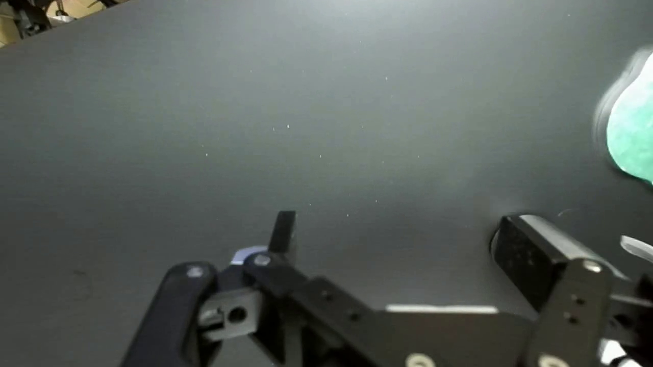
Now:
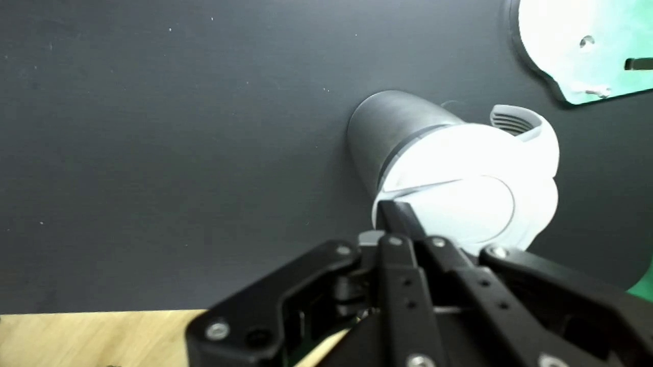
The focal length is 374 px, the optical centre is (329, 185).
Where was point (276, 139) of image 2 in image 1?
[436, 268]
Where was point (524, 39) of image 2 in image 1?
[615, 159]
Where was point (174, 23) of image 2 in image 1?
[351, 210]
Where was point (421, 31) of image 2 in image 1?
[531, 169]
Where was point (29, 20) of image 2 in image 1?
[253, 233]
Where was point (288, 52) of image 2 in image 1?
[434, 208]
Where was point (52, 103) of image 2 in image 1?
hidden
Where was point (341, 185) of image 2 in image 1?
[491, 288]
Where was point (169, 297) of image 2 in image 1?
out of view
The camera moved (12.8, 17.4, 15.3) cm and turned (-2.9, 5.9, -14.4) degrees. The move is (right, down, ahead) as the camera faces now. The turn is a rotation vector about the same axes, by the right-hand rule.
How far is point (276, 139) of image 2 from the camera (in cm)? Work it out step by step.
Match in image 1: (436, 268)
Lens distortion: small
Without the rotation = (436, 268) rotated by (2.9, -5.9, 14.4) degrees = (374, 265)
Shift in y = 265 - 139 = 126 px
Pixels from centre = 265 - 185 = 80 px
Depth = (focal length · move down - pixels from centre · move ahead) / shift = (374 · 17.4 - 80 · 15.3) / 126 = (6507.6 - 1224) / 126 = 5283.6 / 126 = 41.9 cm
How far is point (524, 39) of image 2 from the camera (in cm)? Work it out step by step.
Match in image 1: (615, 159)
Lens distortion: small
Without the rotation = (615, 159) rotated by (2.9, -5.9, 14.4) degrees = (559, 205)
Shift in y = 205 - 39 = 166 px
Pixels from centre = 205 - 185 = 20 px
Depth = (focal length · move down - pixels from centre · move ahead) / shift = (374 · 17.4 - 20 · 15.3) / 166 = (6507.6 - 306) / 166 = 6201.6 / 166 = 37.4 cm
